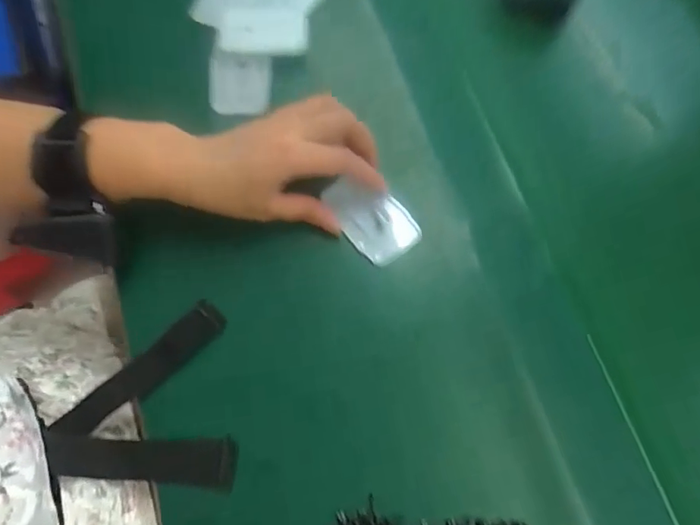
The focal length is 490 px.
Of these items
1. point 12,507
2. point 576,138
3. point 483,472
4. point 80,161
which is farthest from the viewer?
point 576,138

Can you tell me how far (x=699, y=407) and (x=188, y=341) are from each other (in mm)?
692

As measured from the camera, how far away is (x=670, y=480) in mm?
661

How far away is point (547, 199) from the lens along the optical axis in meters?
0.659

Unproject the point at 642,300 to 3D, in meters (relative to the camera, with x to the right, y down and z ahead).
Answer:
(0.414, 0.054, 0.689)

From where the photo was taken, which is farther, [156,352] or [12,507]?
[156,352]

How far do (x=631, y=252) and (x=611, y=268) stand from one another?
3.4 centimetres

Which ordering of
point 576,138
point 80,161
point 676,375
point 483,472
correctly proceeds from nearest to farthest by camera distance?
point 80,161
point 483,472
point 576,138
point 676,375

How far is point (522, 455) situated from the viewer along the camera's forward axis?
1.767 ft

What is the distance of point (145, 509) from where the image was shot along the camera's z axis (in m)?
0.307

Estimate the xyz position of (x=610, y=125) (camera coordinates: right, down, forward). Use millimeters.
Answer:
(313, -165, 585)

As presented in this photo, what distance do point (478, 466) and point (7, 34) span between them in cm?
90.4

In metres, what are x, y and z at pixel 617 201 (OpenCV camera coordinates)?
(0.357, -0.082, 0.649)

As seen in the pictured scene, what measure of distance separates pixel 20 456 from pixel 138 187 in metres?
0.162

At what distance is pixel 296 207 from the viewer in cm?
33.2

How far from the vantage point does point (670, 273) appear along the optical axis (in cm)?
67.1

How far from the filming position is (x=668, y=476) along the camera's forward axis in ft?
2.178

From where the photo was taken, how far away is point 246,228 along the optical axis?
1.143 ft

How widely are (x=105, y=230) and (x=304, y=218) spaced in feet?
0.420

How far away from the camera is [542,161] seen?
2.051 feet

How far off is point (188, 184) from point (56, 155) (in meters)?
0.082

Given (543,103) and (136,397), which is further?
(543,103)

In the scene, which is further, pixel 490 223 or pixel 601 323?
pixel 601 323
